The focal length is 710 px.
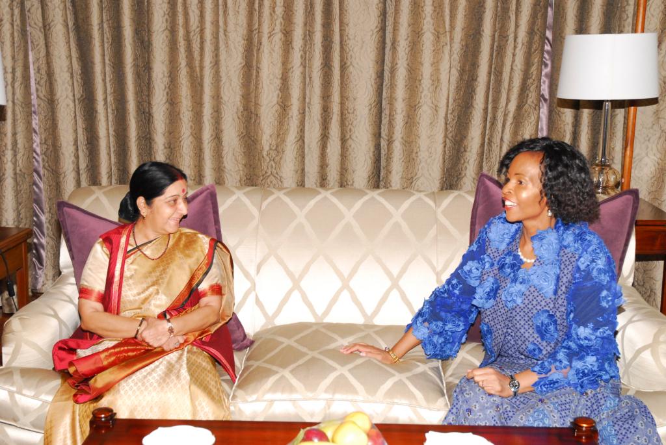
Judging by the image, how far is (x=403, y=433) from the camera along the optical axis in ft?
5.65

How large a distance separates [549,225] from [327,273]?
33.3 inches

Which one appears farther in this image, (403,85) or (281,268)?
(403,85)

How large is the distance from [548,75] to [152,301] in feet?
7.68

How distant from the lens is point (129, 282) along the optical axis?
2326mm

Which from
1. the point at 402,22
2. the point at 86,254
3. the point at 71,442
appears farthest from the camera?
the point at 402,22

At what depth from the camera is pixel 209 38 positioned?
3.59 metres

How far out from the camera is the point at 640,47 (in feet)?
9.63

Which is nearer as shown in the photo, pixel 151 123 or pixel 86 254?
pixel 86 254

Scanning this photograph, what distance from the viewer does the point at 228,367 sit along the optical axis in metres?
2.30

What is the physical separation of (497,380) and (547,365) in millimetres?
151

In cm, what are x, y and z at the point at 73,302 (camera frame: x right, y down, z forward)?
(-92, 28, 250)

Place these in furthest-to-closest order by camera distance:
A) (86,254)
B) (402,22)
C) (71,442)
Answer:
(402,22) > (86,254) > (71,442)

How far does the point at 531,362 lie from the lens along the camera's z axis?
7.17 feet

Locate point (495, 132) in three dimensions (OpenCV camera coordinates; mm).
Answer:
(834, -464, 3648)

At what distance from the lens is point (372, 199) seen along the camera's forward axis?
2756 millimetres

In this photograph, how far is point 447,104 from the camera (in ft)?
11.8

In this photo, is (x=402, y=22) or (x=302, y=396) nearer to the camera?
(x=302, y=396)

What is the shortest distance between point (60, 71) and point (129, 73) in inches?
14.1

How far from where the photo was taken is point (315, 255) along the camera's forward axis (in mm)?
2670

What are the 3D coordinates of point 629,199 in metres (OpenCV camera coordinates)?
(1.02, -0.08, 2.44)

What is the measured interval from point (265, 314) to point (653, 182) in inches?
88.3

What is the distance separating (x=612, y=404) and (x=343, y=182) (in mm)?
2056
